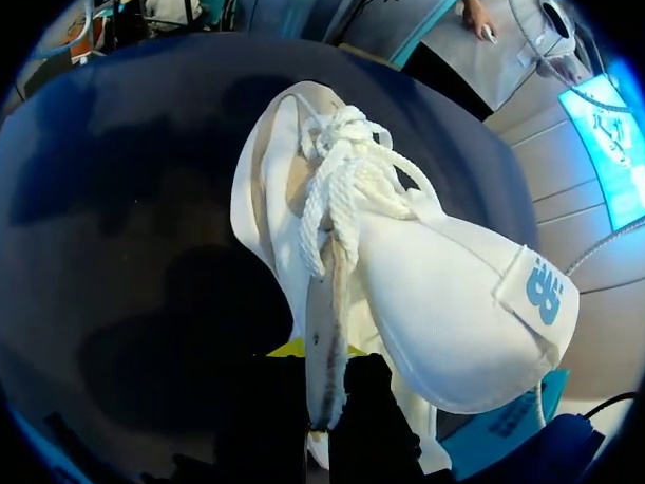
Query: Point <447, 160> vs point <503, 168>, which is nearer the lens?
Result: Point <447, 160>
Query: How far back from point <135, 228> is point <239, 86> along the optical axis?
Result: 60 millimetres
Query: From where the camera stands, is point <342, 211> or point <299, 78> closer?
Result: Point <342, 211>
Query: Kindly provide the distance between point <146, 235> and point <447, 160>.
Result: 392 millimetres
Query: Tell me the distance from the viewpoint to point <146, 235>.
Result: 141 millimetres
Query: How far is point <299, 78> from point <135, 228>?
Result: 251 millimetres
